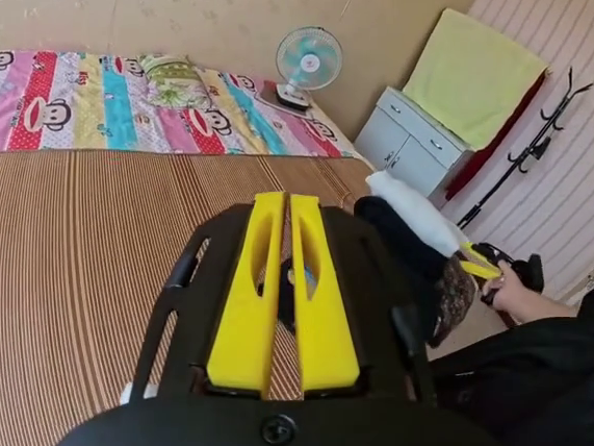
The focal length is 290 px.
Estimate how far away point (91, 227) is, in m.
0.67
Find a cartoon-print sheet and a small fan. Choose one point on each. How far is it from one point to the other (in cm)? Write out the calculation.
Cartoon-print sheet: pixel (111, 103), depth ≈ 108.5 cm
Small fan: pixel (306, 57), depth ≈ 169.2 cm
Difference across the image ≈ 98.3 cm
Depth difference = 169.2 − 108.5 = 60.7 cm
Total distance = √(difference across the image² + depth difference²) = √(98.3² + 60.7²) = 115.5 cm
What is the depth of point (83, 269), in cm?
58.1
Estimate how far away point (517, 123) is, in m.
2.14
